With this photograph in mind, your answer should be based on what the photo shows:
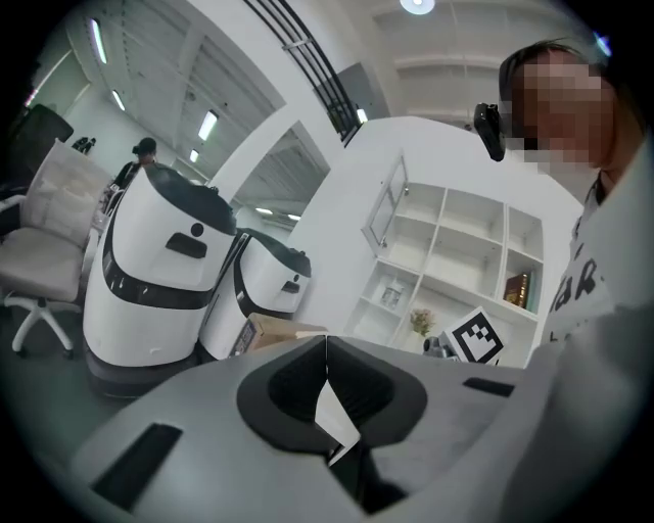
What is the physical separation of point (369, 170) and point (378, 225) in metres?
1.17

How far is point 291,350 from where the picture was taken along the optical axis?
8.2 centimetres

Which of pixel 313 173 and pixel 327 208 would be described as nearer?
pixel 327 208

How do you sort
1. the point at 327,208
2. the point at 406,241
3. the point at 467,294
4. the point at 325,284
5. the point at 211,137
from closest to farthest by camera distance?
the point at 467,294, the point at 406,241, the point at 325,284, the point at 327,208, the point at 211,137

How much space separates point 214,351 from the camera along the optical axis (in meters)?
0.72

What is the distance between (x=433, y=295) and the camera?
86.3cm

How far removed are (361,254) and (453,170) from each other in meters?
1.20

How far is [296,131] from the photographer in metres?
1.50

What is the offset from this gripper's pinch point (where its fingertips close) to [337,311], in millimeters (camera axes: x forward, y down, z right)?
(1047, 337, 81)

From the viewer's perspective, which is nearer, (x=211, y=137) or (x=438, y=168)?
(x=438, y=168)

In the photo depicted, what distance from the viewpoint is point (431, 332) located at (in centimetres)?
78.0

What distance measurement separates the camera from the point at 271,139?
1.23 meters

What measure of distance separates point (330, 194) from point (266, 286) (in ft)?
4.39

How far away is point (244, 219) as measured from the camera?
5.88m

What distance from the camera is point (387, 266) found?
0.90 m

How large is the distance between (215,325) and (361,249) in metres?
1.17

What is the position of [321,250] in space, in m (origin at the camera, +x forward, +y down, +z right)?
(1.466, -0.096, -0.047)

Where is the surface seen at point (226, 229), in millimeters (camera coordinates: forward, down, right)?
(620, -143, -453)

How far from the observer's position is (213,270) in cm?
62.5

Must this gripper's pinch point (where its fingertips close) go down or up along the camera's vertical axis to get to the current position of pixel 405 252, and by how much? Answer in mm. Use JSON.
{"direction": "up", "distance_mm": 113}

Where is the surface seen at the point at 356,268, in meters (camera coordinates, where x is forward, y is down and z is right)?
(1.217, 0.059, 0.239)

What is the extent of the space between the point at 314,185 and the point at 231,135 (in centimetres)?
185.5

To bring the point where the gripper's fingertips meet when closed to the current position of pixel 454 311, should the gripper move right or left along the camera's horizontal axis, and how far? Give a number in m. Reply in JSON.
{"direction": "right", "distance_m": 0.778}

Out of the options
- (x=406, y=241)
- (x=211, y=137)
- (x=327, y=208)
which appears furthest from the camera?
(x=211, y=137)

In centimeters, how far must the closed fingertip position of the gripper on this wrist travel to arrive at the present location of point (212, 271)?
74.0

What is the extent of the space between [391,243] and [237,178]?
4.612 feet

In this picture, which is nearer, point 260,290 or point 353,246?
point 260,290
